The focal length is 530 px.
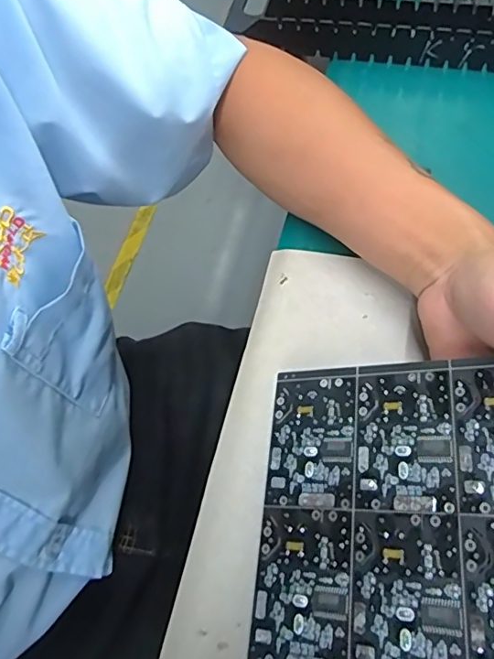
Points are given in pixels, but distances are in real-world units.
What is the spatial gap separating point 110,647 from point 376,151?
43.0 cm

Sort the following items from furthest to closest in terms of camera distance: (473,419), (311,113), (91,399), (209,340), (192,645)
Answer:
(209,340) > (91,399) > (311,113) > (192,645) > (473,419)

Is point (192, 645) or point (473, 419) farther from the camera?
point (192, 645)

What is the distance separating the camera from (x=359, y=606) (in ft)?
0.761

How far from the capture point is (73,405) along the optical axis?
363mm

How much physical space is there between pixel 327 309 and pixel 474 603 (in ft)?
0.568

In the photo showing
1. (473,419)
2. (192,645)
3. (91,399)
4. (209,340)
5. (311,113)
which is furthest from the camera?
(209,340)

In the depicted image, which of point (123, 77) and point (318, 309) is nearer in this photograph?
point (123, 77)

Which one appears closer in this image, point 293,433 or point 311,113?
point 293,433

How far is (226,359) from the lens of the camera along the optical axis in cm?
55.8

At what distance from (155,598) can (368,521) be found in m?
0.293

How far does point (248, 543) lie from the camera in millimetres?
286

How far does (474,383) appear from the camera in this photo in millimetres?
241

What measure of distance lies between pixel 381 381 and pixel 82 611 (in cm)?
34.7

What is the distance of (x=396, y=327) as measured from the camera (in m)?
0.320

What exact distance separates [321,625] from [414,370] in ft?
0.391

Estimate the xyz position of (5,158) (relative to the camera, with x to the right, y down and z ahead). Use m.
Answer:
(-0.122, -0.088, 0.273)

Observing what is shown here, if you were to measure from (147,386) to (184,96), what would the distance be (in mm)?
290

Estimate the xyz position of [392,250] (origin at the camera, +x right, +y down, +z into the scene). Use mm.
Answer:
(84, -46, 293)

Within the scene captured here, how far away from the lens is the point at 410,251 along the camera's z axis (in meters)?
0.285

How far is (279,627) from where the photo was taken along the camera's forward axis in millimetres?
246

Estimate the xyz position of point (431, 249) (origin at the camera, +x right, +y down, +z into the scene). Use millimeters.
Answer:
(99, -43, 274)

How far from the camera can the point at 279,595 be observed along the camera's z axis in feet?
0.825
